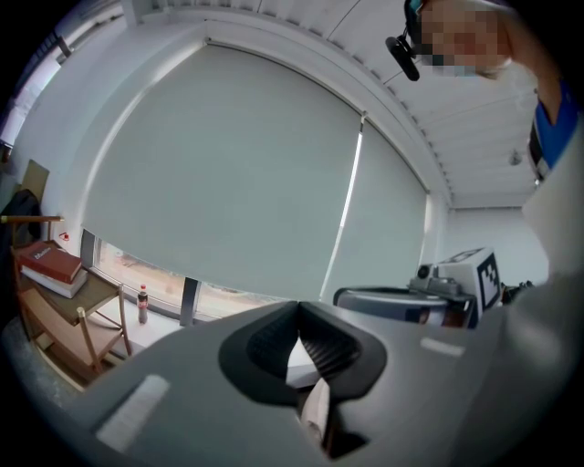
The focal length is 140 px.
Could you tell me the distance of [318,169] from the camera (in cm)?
89.7

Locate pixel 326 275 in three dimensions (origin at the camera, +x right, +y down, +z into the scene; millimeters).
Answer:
(204, 303, 953)

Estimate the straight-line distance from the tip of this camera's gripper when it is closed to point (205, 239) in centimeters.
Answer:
71.6

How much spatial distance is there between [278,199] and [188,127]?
2.343 ft

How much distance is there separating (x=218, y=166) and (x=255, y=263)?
0.578 metres

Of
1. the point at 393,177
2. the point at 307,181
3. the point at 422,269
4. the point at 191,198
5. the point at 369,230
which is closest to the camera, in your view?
the point at 422,269

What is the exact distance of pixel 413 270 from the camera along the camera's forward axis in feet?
5.311

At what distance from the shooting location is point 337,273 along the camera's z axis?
994 millimetres

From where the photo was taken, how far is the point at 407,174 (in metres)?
1.463

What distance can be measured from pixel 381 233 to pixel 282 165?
1.084 metres

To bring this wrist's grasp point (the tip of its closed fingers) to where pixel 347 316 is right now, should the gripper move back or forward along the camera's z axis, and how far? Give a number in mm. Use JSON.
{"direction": "back", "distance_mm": 36}

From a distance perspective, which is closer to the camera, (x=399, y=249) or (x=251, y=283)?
(x=251, y=283)

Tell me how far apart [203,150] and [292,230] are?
0.695 meters

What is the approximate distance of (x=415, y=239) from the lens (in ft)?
5.197

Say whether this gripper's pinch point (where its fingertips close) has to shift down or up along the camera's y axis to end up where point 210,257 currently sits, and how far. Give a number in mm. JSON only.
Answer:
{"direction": "down", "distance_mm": 77}

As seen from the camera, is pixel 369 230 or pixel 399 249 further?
pixel 399 249

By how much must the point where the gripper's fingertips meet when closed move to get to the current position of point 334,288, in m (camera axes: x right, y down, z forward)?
(0.272, 0.375, 0.881)

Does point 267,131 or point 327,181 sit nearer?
point 267,131

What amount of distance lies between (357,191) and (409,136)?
48.10 inches

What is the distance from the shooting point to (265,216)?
761 mm

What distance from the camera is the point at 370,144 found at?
113.7cm

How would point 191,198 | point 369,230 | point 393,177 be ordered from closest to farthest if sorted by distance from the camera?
point 191,198, point 369,230, point 393,177

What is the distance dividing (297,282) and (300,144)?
922mm

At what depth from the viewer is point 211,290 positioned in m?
0.794

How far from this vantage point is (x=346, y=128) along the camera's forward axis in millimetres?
1004

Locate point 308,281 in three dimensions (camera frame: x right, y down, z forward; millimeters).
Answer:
(74, 326, 891)

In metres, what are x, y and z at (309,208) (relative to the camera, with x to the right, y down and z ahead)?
(0.077, -0.160, 0.876)
